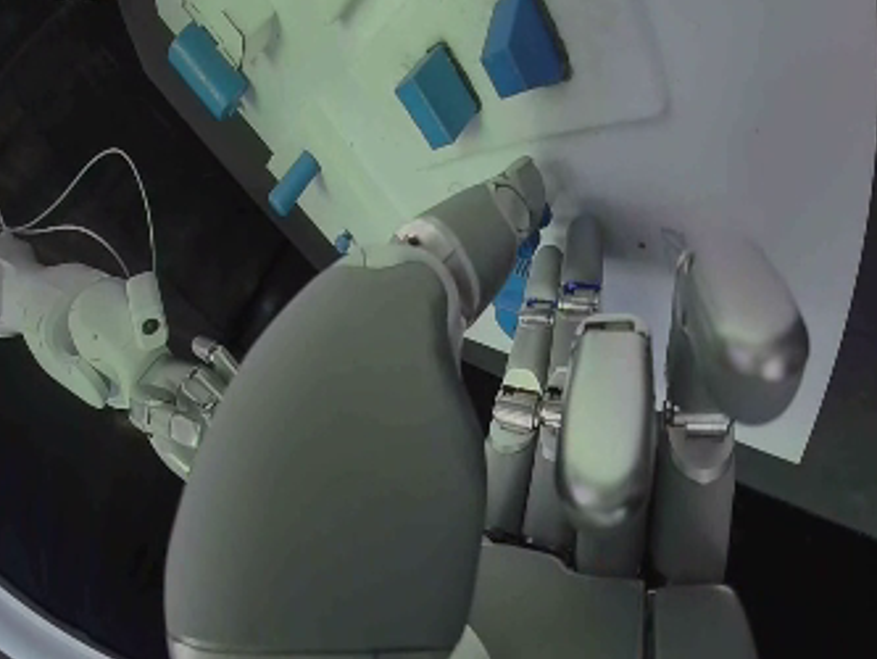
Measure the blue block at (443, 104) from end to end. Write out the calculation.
Actual size ≈ 2.1 cm
Endpoints: (417, 64), (460, 131)
Size in the image = √((460 - 417)² + (131 - 64)²) = 80 px
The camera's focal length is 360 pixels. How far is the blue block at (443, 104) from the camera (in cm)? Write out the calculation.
Distance from the camera = focal length · actual size / size in the image = 360 · 2.1 / 80 = 9.4 cm
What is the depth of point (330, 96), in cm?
17.6
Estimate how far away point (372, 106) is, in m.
0.16
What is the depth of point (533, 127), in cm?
10.6
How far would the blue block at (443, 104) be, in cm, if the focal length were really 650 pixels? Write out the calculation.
Distance from the camera = focal length · actual size / size in the image = 650 · 2.1 / 80 = 17.1 cm
